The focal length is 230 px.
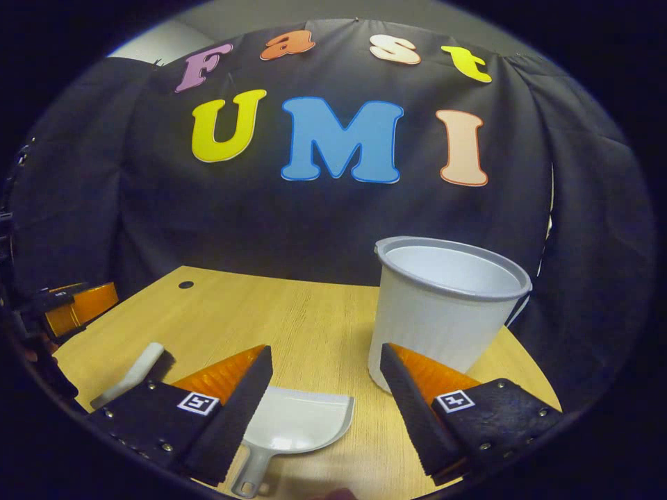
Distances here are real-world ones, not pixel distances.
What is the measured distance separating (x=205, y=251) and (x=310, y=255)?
0.33 m

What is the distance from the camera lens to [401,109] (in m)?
0.44

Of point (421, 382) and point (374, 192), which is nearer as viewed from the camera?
point (421, 382)

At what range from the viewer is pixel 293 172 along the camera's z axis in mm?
511

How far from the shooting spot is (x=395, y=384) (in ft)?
0.33

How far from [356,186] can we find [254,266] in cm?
36.6

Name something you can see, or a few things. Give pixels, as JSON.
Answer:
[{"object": "table", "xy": [299, 319]}, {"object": "dustpan", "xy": [296, 424]}]

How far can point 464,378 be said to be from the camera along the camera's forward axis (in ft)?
0.26

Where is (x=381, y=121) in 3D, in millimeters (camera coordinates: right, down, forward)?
(121, -359, 455)

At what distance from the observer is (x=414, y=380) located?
0.09 metres

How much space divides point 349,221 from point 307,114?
333 mm

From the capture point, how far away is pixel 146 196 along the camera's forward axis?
1.793ft

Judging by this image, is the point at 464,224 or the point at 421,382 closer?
the point at 421,382

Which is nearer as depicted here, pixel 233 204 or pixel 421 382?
pixel 421 382

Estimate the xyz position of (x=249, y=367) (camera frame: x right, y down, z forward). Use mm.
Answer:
(-45, 72, 97)

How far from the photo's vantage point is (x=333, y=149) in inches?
19.18

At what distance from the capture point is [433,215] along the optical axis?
1.708ft

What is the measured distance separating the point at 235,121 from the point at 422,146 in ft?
1.63
